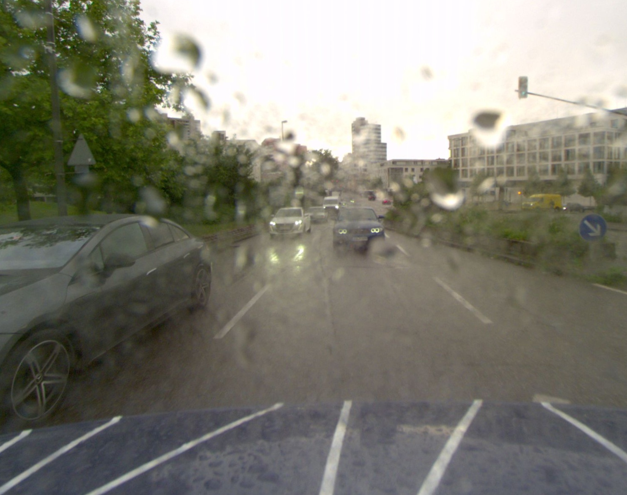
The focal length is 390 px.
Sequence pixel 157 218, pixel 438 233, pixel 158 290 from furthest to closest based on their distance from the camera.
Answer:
pixel 157 218, pixel 438 233, pixel 158 290

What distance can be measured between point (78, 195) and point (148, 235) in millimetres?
85042

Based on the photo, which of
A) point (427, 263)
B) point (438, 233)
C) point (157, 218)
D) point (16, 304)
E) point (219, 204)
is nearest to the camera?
point (16, 304)

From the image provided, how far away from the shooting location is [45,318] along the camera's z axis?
324 cm

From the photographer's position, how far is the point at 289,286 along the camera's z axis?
26.6 feet

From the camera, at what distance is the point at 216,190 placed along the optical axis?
23.6 meters

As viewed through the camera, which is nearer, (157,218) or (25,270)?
(25,270)

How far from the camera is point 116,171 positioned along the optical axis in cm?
1386

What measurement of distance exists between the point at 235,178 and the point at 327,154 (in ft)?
123

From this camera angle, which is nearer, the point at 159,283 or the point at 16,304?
the point at 16,304

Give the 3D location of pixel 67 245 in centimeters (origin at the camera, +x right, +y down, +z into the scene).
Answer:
(-250, -4, 425)

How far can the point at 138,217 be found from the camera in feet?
70.0

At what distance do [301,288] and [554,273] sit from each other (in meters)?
5.05

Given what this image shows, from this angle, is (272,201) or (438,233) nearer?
(438,233)

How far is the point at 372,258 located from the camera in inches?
448

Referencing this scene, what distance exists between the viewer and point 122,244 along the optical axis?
4.56 metres

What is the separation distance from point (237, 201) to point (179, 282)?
21363mm

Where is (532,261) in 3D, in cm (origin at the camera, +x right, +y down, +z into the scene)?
(511, 34, 856)

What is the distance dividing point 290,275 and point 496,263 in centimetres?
510

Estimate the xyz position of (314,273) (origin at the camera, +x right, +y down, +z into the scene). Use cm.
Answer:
(7, 61, 947)

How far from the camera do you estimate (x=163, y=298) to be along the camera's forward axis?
16.2 feet

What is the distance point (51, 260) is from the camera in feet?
17.9

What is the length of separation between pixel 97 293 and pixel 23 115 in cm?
954
